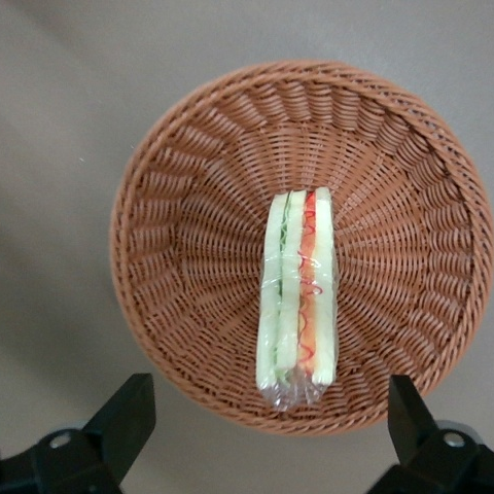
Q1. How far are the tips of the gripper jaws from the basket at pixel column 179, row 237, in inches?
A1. Close to 8.7 inches.

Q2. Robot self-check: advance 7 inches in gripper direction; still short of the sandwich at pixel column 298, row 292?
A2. no

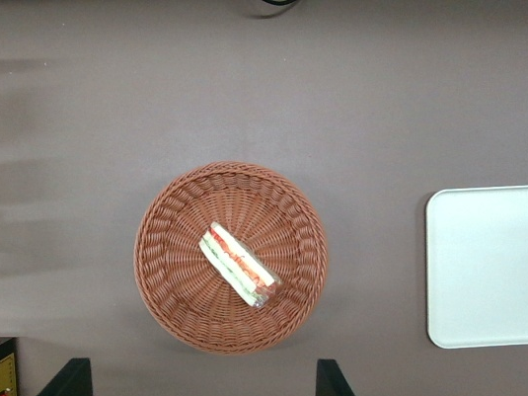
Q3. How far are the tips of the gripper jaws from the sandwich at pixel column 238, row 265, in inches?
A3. Close to 15.0 inches.

